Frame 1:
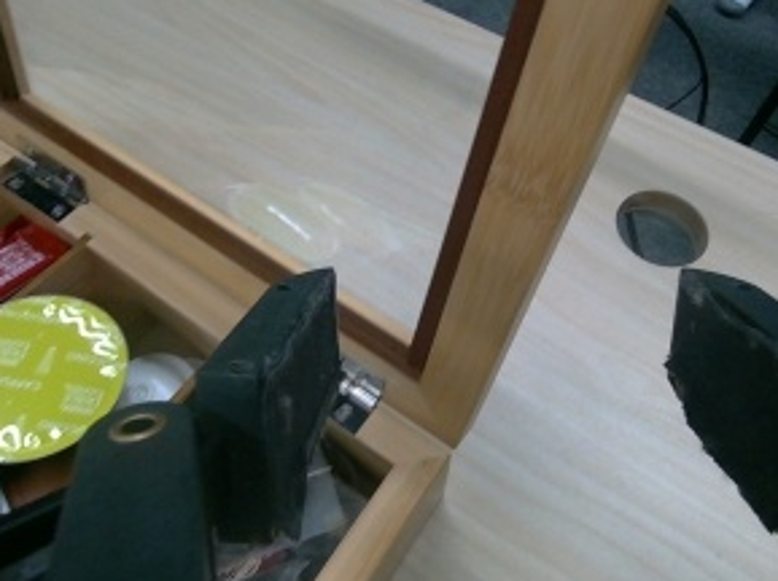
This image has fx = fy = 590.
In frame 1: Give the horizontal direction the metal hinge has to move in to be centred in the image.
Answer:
right
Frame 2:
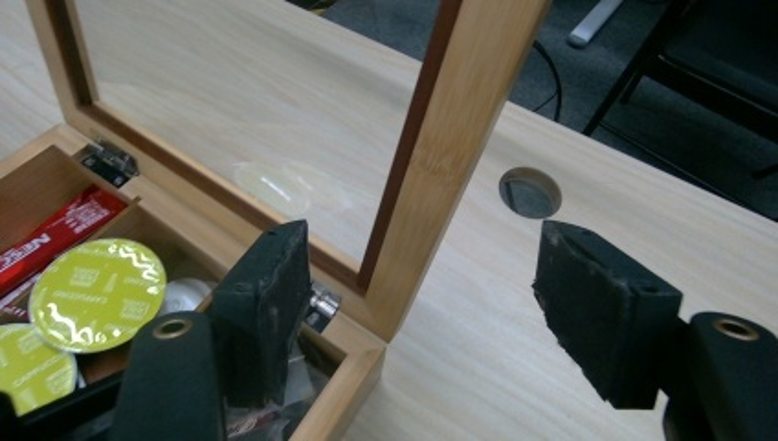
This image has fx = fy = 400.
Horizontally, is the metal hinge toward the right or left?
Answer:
left
